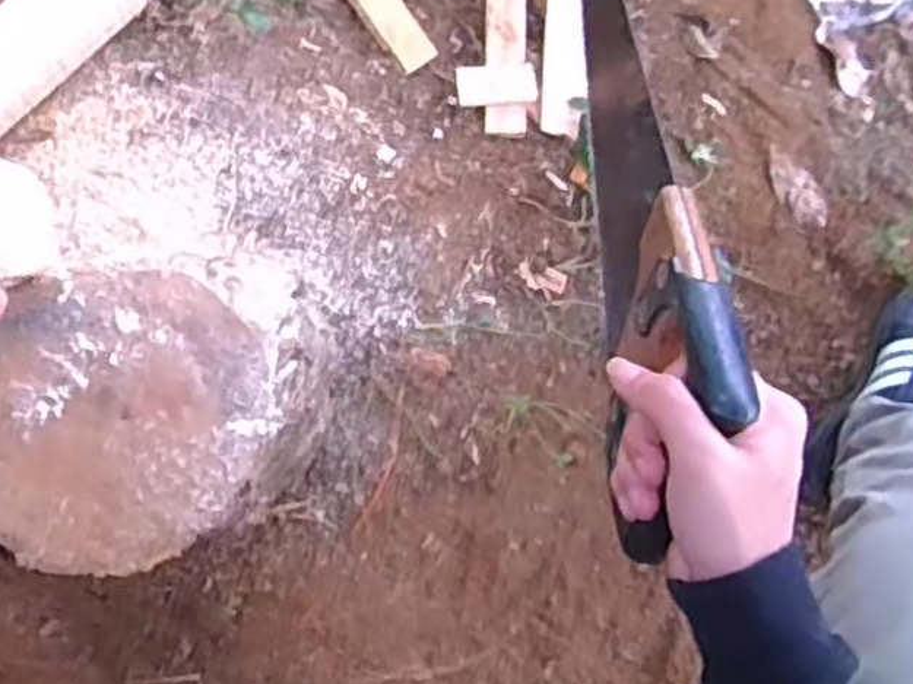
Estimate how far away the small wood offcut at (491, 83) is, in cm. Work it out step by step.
Edges: (456, 89), (537, 84)
Physical span ≈ 7.5 cm
Span in the image = √((537 - 456)² + (89 - 84)²) = 81 px
Focal length ≈ 940 px
Depth = focal length · physical span / span in the image = 940 · 7.5 / 81 = 87.0 cm
